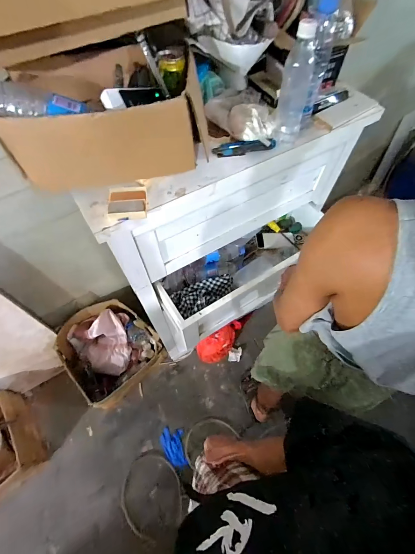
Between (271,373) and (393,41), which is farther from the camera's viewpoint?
(393,41)

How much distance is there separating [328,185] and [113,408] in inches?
57.00

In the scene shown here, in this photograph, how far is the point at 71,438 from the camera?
1376mm

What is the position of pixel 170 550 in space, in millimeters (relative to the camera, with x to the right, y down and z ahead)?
(-165, 1225, 1152)

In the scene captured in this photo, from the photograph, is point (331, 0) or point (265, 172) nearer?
point (331, 0)

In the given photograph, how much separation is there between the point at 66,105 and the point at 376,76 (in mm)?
1653

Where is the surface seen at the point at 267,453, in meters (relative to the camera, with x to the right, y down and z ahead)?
(0.123, 0.361, 0.527)

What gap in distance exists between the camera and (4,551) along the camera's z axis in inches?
44.88

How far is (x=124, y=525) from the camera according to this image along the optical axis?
1199 millimetres

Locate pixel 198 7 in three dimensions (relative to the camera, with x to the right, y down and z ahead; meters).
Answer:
(-0.015, -0.485, 0.504)

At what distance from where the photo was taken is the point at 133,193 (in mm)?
530

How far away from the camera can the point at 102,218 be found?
0.52m

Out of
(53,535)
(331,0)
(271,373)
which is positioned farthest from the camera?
(53,535)

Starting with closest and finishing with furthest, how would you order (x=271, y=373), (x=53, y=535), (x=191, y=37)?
(x=191, y=37), (x=271, y=373), (x=53, y=535)

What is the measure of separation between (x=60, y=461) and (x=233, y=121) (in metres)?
1.63

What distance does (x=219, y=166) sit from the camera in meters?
0.58

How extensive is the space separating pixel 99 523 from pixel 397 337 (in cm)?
154.5

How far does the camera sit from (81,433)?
1.38 metres

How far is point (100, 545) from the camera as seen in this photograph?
3.804 ft

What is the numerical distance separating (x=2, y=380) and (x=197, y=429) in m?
1.01

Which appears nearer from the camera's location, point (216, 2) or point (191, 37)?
point (216, 2)

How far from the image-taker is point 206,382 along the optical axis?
1.52 m

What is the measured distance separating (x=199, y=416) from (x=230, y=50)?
1506mm
